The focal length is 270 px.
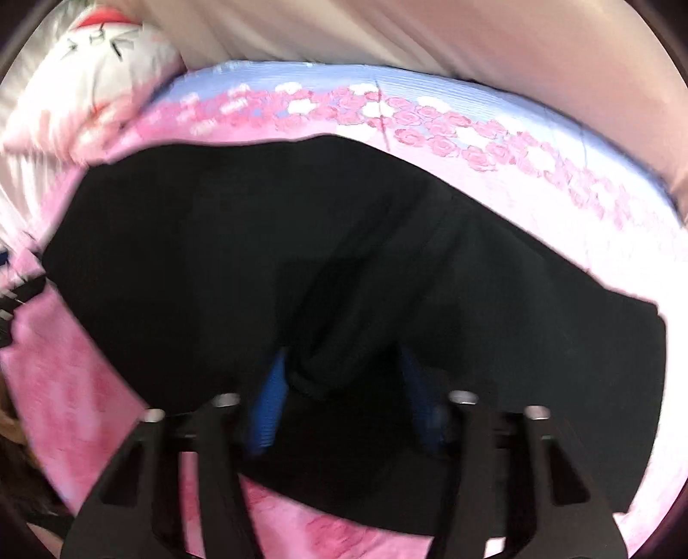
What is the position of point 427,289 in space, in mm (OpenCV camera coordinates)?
(46, 6, 135)

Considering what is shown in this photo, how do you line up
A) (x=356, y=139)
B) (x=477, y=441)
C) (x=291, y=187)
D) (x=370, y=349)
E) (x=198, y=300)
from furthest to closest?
(x=356, y=139) → (x=291, y=187) → (x=198, y=300) → (x=370, y=349) → (x=477, y=441)

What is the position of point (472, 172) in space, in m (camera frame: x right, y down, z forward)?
(0.124, -0.100, 0.213)

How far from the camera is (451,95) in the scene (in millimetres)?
280

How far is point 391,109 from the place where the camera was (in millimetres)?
263

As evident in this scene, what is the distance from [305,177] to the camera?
17.7cm

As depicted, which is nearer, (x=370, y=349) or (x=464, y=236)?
(x=370, y=349)

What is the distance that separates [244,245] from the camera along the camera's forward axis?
0.159 metres

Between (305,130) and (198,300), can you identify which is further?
(305,130)

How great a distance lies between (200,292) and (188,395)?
0.064 metres

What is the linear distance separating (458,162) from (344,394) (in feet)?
0.738

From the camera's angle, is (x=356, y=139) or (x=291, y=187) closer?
(x=291, y=187)

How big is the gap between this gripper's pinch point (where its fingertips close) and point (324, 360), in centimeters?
1.2

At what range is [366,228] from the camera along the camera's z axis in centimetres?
15.6

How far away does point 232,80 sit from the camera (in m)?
0.343

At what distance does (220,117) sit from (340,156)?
0.752ft

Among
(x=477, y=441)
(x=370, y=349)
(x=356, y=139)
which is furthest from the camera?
(x=356, y=139)

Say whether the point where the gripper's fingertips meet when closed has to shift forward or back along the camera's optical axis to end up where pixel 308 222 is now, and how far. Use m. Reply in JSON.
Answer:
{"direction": "forward", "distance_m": 0.033}

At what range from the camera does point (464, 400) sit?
0.069 m

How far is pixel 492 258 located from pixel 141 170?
324 mm

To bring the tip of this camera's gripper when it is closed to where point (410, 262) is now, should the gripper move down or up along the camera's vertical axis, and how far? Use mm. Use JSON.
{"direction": "up", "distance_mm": 45}

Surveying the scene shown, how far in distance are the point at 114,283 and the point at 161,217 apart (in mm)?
69

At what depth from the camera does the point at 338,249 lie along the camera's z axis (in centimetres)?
15.2

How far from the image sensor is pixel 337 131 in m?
0.243

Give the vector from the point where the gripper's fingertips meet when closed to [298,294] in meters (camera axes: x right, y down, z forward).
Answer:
(-0.024, -0.028, 0.012)

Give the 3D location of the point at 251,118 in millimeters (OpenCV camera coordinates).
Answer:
(-112, -200, 270)

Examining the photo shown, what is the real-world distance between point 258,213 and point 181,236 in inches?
2.47
